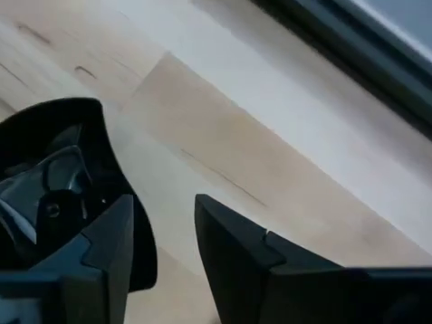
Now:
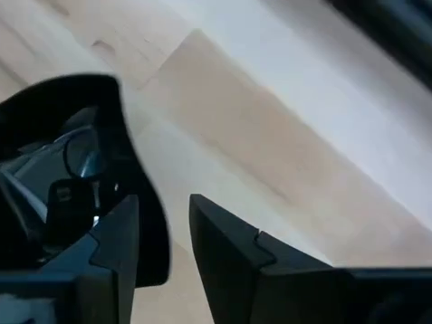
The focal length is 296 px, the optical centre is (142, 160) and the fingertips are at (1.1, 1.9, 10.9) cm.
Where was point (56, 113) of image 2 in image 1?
[42, 135]
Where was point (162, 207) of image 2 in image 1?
[147, 217]
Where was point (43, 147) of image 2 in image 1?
[30, 169]
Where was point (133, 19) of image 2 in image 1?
[110, 46]
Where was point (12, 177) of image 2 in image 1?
out of view
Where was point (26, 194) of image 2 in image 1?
[13, 213]
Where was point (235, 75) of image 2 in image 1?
[207, 93]
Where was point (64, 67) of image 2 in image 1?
[49, 93]
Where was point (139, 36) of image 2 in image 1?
[117, 61]
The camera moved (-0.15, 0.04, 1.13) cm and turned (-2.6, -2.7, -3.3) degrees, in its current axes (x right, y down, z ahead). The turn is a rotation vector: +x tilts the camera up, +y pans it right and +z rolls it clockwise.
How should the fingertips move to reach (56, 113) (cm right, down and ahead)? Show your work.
Match in image 1: (42, 135)
Lens distortion: small
Corrected for the turn = (42, 135) rotated by (2.6, 2.7, 3.3) degrees = (59, 117)
Disparity in y = 117 - 113 = 4 px, too small to triangulate
Estimated depth ≈ 11.7 cm
Right of the camera = (x - centre x) · depth / focal length = (56 - 142) · 11.7 / 296 = -3.4 cm
Down from the camera = (y - centre y) · depth / focal length = (113 - 160) · 11.7 / 296 = -1.9 cm
Offset = (right, down, depth) - fingertips = (-3.4, -1.9, 11.7) - (1.1, 1.9, 10.9) = (-4.5, -3.8, 0.8) cm
Between the fingers? no
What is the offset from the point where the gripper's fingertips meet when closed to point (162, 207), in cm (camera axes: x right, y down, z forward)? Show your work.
Match in image 1: (147, 217)
Lens distortion: small
Corrected for the turn = (147, 217) rotated by (2.6, 2.7, 3.3) degrees = (158, 204)
Disparity in x = 158 - 162 = -4 px, too small to triangulate
Estimated depth ≈ 12.2 cm
Right of the camera = (x - centre x) · depth / focal length = (162 - 142) · 12.2 / 296 = 0.8 cm
Down from the camera = (y - centre y) · depth / focal length = (207 - 160) · 12.2 / 296 = 1.9 cm
Offset = (right, down, depth) - fingertips = (0.8, 1.9, 12.2) - (1.1, 1.9, 10.9) = (-0.3, 0.0, 1.3) cm
Between the fingers? maybe
